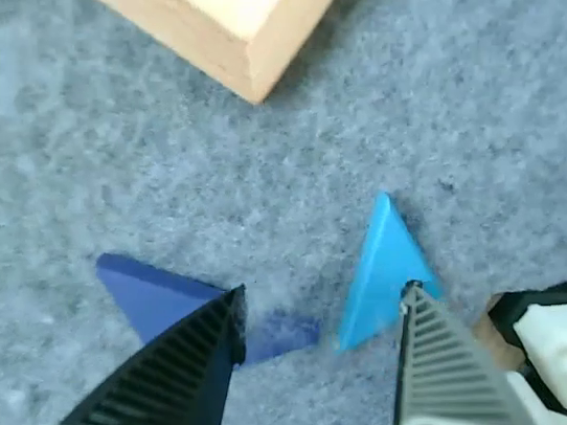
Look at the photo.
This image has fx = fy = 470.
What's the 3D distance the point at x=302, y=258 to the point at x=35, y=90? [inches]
About 3.2 inches
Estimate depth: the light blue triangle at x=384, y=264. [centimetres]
About 13.2 centimetres
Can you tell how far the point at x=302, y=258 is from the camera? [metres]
About 0.136 metres
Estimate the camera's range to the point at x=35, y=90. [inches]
About 4.4 inches
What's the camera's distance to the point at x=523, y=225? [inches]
About 5.4 inches
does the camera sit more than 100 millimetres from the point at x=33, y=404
Yes
